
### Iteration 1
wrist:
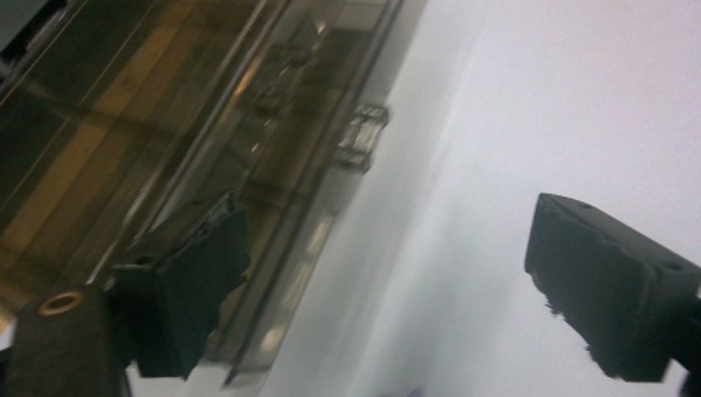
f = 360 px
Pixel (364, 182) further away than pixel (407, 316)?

Yes.

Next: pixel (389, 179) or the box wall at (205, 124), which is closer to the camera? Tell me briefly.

Going with the box wall at (205, 124).

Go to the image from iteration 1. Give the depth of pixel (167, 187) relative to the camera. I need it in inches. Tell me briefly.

Approximately 5 inches.

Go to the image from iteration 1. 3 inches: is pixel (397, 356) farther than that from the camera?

Yes.


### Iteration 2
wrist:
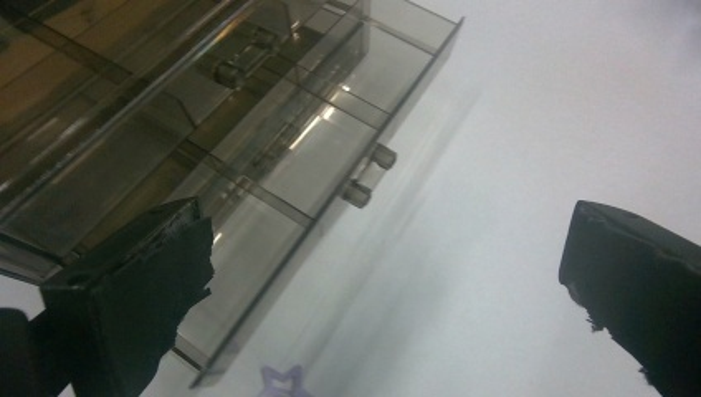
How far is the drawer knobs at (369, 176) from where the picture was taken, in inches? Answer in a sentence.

I'd estimate 7 inches.

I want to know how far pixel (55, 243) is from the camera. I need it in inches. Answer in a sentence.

I'd estimate 5 inches.

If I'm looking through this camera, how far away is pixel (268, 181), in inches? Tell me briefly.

Maybe 9 inches.

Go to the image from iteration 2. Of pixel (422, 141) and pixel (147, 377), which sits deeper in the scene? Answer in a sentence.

The more distant is pixel (422, 141).

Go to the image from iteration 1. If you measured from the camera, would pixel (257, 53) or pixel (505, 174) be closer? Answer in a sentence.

That's pixel (257, 53).

